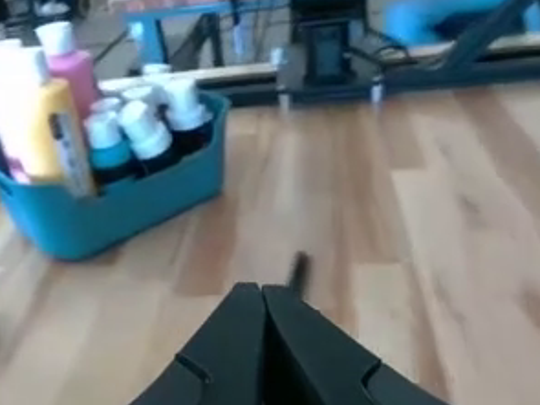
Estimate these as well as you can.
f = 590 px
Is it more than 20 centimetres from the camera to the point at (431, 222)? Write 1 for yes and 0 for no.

1

